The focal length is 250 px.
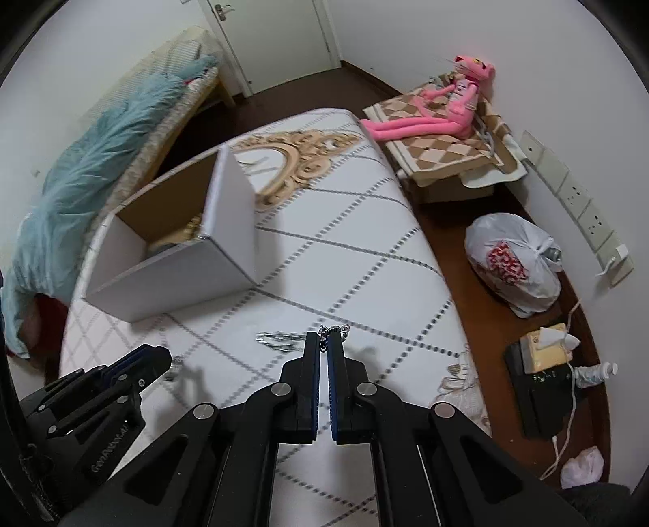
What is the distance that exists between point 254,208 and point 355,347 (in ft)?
0.56

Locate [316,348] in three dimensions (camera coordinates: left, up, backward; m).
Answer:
(0.003, -0.032, -0.107)

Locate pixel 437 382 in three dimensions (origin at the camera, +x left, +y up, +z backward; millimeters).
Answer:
(-70, -66, -132)

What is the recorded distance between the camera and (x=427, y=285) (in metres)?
0.16

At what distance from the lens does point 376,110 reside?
724 mm

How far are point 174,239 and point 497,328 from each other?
69.1 centimetres

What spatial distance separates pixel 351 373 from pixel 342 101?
162.9 centimetres

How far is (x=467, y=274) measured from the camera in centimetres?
60.1

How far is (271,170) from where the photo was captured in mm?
275

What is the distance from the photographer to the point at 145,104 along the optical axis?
626 mm

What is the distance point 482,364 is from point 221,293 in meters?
0.59

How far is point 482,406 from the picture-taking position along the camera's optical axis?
117 millimetres

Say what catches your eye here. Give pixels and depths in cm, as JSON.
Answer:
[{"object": "white bag", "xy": [513, 266], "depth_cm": 40.3}]

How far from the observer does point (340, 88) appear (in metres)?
1.41

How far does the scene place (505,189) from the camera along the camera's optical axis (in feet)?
2.14

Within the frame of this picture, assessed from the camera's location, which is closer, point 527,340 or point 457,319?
point 457,319

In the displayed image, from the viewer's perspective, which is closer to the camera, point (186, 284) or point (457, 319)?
point (457, 319)

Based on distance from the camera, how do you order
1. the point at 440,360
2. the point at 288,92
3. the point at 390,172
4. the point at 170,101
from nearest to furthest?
the point at 440,360
the point at 390,172
the point at 170,101
the point at 288,92
